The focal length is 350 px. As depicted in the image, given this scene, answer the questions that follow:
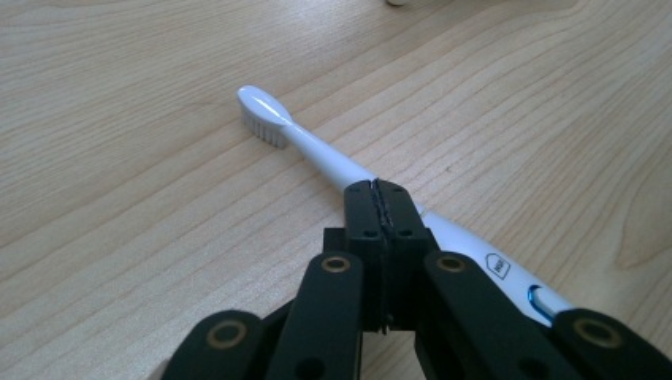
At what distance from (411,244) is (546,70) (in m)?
0.14

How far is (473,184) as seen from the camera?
0.437 feet

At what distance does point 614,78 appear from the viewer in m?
0.16

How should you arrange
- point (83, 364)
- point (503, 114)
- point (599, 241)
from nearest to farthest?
point (83, 364)
point (599, 241)
point (503, 114)

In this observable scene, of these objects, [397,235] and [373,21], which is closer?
[397,235]

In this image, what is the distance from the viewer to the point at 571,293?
118 millimetres

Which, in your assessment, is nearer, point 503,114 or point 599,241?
point 599,241

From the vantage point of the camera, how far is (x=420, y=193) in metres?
0.13

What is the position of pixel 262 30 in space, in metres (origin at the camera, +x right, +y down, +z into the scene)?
(-0.034, -0.074, 0.159)

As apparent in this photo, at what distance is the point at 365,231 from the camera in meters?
0.08

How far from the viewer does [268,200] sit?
126 mm

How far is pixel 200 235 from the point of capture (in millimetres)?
119

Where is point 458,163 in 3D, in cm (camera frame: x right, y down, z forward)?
(4.9, -1.1, 13.7)

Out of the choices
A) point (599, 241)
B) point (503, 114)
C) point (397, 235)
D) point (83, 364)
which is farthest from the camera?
point (503, 114)

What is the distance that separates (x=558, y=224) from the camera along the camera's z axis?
0.13 metres

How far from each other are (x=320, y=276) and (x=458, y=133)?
0.331 feet

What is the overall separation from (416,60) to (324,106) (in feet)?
0.17

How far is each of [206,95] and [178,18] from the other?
48 mm

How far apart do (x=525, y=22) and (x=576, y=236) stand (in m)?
0.11

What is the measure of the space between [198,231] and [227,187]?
0.74 inches

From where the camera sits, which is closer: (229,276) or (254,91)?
(229,276)

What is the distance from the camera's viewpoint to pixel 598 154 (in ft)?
0.47

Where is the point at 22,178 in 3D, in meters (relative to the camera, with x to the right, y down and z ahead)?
(-0.113, -0.004, 0.123)
